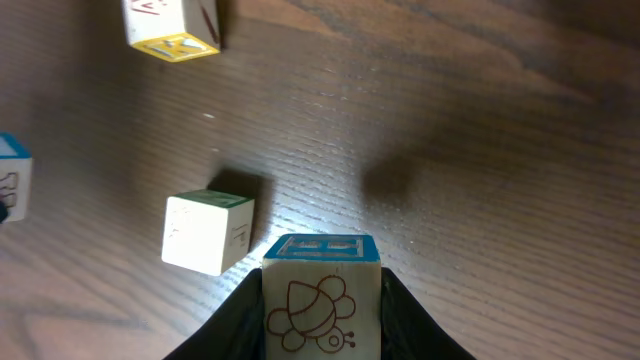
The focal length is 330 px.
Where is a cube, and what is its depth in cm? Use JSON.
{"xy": [321, 268], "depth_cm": 7.9}
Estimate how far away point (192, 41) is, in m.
0.143
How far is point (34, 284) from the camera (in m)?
0.203
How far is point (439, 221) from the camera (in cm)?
14.2
